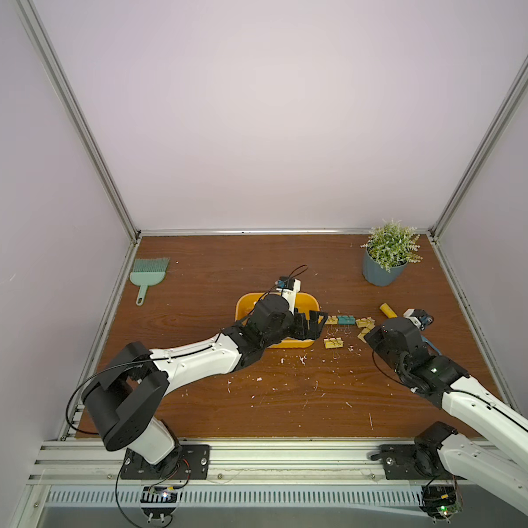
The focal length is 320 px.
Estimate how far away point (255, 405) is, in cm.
83.3
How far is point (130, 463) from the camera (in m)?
0.749
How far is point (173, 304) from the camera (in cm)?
103.8
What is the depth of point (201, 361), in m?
0.536
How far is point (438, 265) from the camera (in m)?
1.145
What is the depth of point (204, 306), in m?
1.037
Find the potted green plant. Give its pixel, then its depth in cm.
(391, 244), 96.1 cm
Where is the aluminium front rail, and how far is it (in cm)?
(292, 461), 76.2 cm
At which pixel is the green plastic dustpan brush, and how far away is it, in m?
(146, 273), 1.122 m
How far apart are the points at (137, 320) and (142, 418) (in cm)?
60.3
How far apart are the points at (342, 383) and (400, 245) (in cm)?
43.6
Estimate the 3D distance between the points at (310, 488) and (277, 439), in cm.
12.5
